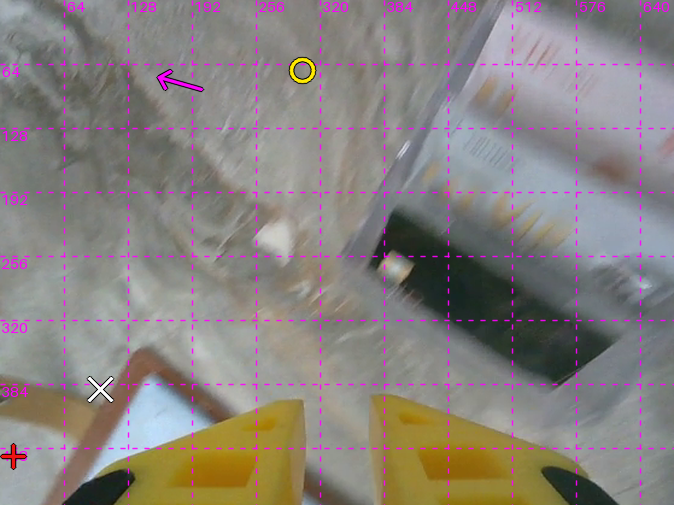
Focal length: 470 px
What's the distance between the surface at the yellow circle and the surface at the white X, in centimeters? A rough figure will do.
19
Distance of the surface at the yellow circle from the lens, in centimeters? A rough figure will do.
23
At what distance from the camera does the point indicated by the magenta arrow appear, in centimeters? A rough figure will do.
25
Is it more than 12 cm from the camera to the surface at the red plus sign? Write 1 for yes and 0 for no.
1
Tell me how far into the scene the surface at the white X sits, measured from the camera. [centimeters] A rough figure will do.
24
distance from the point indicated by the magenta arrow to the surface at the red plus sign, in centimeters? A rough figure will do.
22
